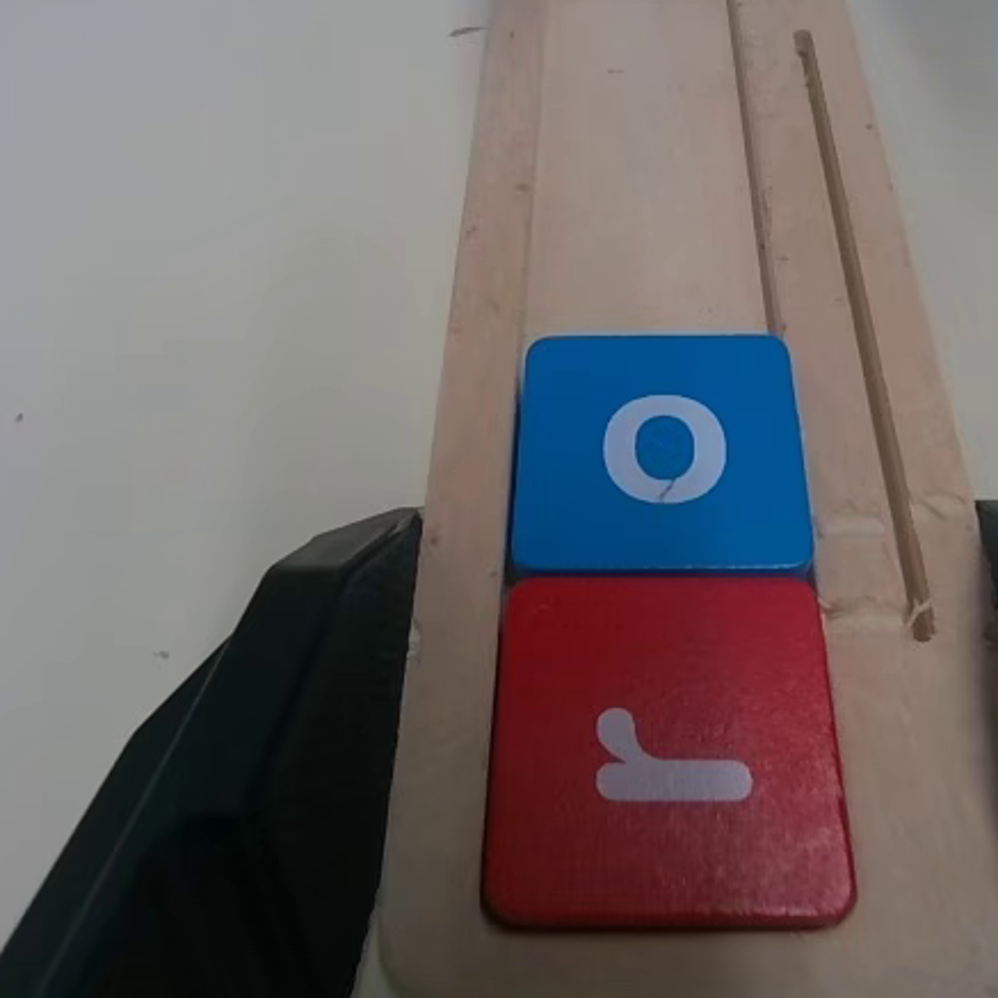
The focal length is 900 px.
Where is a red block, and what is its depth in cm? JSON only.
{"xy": [663, 770], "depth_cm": 7.7}
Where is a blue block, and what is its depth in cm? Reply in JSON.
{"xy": [658, 439], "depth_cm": 9.6}
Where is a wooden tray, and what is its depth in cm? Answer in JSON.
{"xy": [679, 174], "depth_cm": 12.7}
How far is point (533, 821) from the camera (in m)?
0.074
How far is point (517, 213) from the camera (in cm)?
12.2
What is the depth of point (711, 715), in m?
0.080
